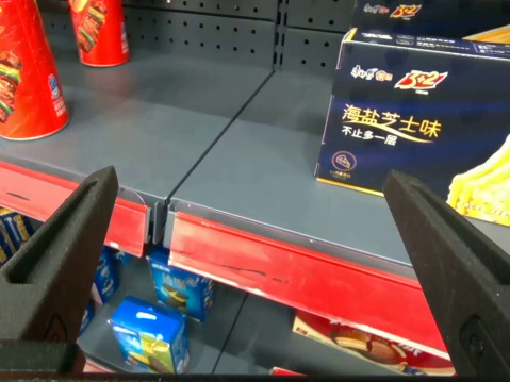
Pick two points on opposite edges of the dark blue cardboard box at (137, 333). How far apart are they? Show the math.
Actual span ≈ 12.9 cm
Endpoints: (110, 324), (188, 350)
Span in the image = √((188 − 110)² + (350 − 324)²) = 82 px
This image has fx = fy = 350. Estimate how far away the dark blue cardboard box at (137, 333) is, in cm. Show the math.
Depth = focal length × actual span ÷ span in the image = 350 × 12.9 ÷ 82 = 55.1 cm
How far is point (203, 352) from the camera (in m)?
0.594
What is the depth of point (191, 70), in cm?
47.3
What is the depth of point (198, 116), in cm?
36.9
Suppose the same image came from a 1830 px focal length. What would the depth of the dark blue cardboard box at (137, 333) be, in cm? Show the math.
Depth = focal length × actual span ÷ span in the image = 1830 × 12.9 ÷ 82 = 287.9 cm
